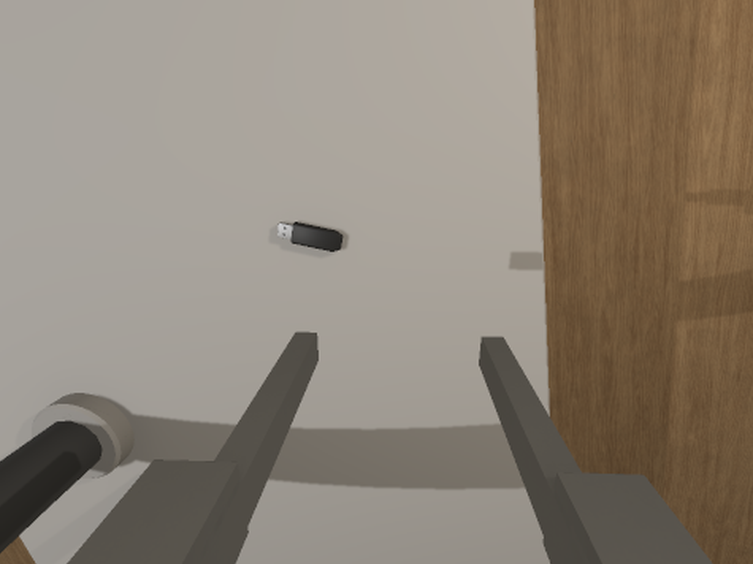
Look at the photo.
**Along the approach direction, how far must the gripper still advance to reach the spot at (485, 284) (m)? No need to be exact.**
0.14 m

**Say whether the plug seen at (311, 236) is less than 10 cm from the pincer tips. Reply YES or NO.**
NO

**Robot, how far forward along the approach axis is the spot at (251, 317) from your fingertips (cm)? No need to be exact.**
15 cm

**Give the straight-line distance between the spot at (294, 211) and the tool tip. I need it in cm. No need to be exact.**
18 cm

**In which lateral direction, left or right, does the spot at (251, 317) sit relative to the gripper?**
Left

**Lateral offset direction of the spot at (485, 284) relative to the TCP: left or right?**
Right

